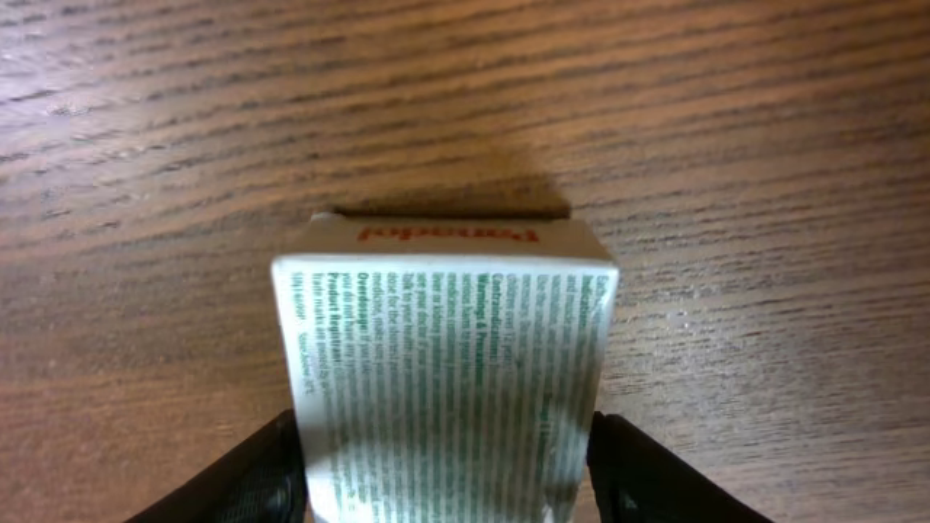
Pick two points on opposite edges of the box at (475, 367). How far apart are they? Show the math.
Physical size ≈ 4.9 cm
Edges: (286, 367), (602, 367)
Size in pixels = 602 − 286 = 316 px
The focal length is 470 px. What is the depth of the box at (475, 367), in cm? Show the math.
Depth = focal length × physical size / size in pixels = 470 × 4.9 / 316 = 7.3 cm
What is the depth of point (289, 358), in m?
0.073
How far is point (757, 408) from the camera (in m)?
0.114
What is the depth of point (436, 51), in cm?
8.0
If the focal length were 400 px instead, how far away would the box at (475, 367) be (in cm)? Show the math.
Depth = focal length × physical size / size in pixels = 400 × 4.9 / 316 = 6.2 cm
